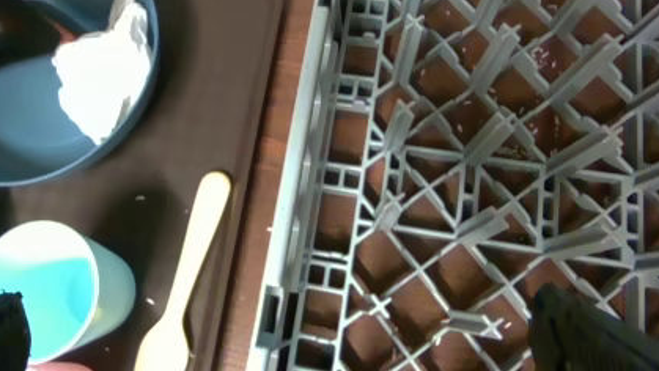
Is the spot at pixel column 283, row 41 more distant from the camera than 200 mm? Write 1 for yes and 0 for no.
1
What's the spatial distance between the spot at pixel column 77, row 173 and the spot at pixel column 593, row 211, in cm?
roughly 35.9 cm
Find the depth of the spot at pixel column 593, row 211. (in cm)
I'd estimate 34.6 cm.
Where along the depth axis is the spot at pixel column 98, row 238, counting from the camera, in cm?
35.9 cm or so.
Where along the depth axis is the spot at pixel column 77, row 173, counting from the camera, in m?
Looks like 0.369 m.
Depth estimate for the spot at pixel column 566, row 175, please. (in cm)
About 35.0 cm.
